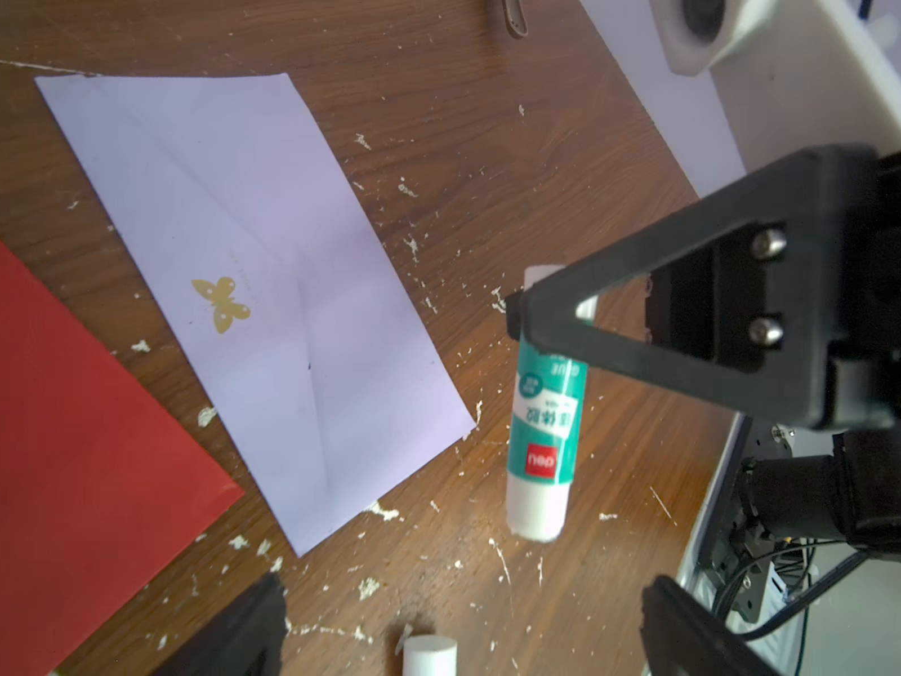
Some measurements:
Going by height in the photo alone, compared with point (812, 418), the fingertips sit lower.
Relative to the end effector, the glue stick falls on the right.
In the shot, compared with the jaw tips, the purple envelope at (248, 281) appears higher.
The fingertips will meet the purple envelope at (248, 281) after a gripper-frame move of 10.2 cm left, 4.0 cm up and 11.6 cm forward.
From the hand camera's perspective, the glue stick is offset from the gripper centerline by 1.4 cm up.
